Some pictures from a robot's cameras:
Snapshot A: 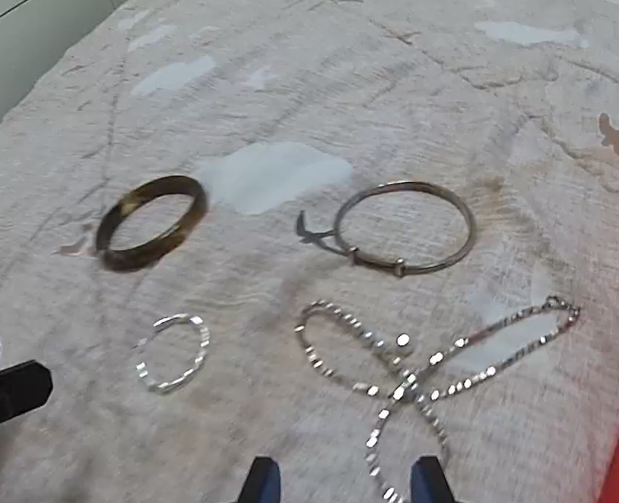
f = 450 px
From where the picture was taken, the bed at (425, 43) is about 385 mm away.
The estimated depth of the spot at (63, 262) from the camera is 267 mm.
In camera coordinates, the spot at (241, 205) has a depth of 252 mm.
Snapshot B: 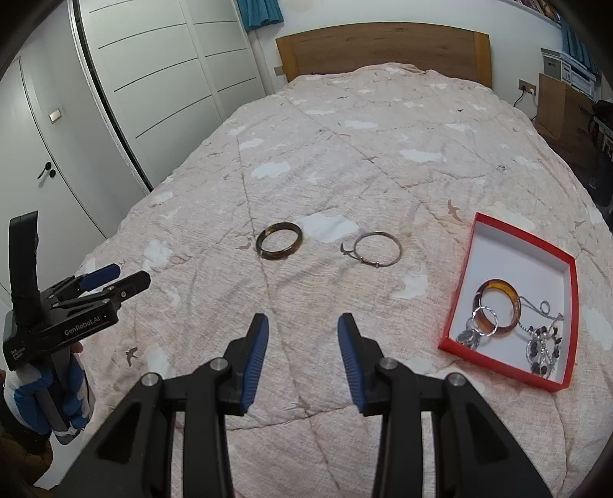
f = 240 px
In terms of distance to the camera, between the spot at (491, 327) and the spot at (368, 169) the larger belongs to the spot at (368, 169).
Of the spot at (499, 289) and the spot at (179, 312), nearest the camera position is the spot at (499, 289).
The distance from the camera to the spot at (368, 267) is 307 mm.
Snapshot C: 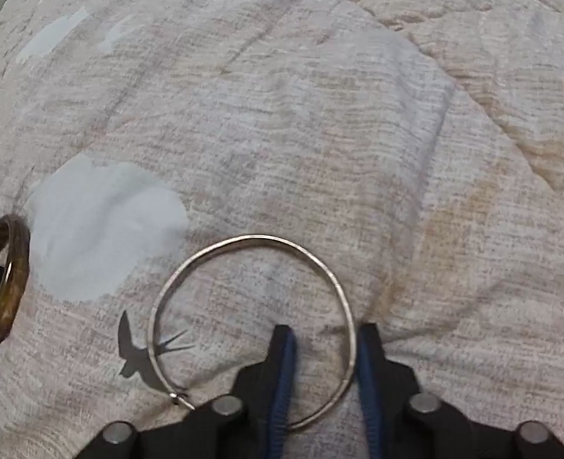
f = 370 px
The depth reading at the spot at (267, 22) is 183 mm.
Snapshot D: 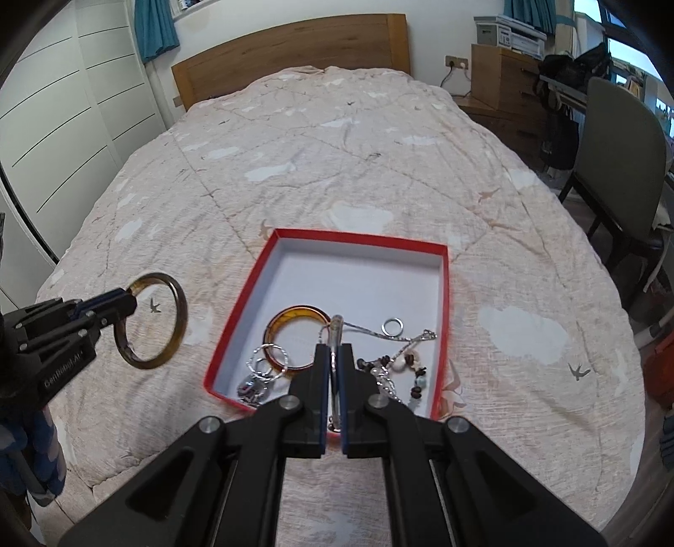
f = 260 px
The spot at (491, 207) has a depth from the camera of 338 mm.
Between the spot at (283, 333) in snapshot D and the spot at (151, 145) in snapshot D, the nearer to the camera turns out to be the spot at (283, 333) in snapshot D.
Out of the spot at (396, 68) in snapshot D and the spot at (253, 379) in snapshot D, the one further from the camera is the spot at (396, 68) in snapshot D.
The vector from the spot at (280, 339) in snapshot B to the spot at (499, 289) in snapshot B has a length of 302 mm.
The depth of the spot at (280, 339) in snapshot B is 275 mm.
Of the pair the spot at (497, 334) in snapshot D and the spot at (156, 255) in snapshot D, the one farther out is the spot at (156, 255) in snapshot D.
